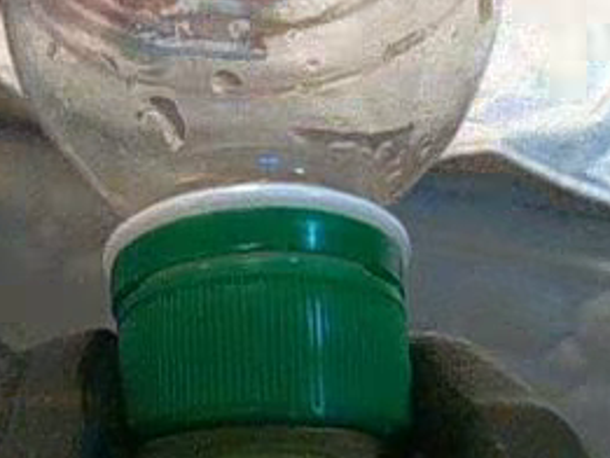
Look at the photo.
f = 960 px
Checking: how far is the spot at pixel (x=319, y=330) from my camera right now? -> 8.2 centimetres
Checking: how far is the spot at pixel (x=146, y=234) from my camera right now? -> 9.0 centimetres
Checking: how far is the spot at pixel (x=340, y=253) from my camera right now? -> 8.8 centimetres
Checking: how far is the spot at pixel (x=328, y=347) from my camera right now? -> 8.2 centimetres
